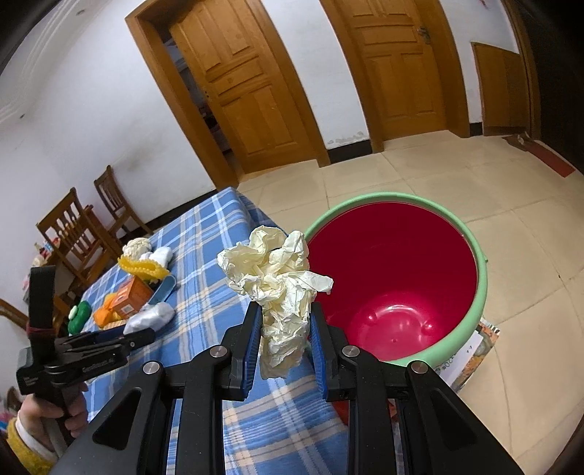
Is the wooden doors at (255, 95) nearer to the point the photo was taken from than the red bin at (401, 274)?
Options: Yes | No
No

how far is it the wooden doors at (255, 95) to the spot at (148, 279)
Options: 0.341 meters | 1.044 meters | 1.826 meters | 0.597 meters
1.826 meters

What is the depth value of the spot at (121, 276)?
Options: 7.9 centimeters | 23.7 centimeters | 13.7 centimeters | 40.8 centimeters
40.8 centimeters

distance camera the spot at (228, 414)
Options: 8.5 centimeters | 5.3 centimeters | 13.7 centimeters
13.7 centimeters

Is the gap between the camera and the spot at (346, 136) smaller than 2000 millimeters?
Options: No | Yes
Yes

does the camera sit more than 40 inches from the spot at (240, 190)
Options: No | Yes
Yes

